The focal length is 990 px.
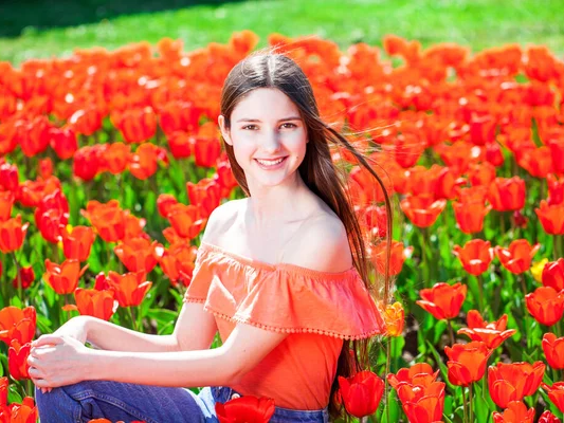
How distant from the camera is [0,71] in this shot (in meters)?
5.91

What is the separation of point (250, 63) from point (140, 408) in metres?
0.90

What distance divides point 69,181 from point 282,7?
8.06 m

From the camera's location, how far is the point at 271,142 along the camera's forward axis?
243cm

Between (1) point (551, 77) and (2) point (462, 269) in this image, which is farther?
(1) point (551, 77)

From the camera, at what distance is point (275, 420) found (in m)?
2.47

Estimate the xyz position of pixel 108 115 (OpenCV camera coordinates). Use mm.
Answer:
(-998, -551, 5677)

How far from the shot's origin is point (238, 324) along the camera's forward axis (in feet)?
7.88

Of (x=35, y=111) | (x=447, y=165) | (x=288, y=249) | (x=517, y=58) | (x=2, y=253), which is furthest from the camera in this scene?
(x=517, y=58)

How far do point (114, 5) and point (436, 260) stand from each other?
34.6ft

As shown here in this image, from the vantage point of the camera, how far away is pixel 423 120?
4.82 m

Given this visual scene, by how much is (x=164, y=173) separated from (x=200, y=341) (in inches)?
88.5

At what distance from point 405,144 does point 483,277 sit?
44.5 inches

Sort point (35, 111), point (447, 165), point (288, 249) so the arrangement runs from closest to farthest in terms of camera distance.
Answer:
point (288, 249)
point (447, 165)
point (35, 111)

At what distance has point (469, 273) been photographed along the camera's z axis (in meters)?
3.43

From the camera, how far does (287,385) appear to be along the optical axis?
8.20 feet

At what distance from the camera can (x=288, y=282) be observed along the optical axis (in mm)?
2379

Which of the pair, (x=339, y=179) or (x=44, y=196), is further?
(x=44, y=196)

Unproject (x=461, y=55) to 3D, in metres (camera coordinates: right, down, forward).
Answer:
(1.18, -1.02, 6.51)

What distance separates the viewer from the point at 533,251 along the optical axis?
313 centimetres

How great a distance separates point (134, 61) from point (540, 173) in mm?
3429

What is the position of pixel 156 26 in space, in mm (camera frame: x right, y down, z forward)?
(-1460, -2141, 11445)

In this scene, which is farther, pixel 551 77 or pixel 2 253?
pixel 551 77
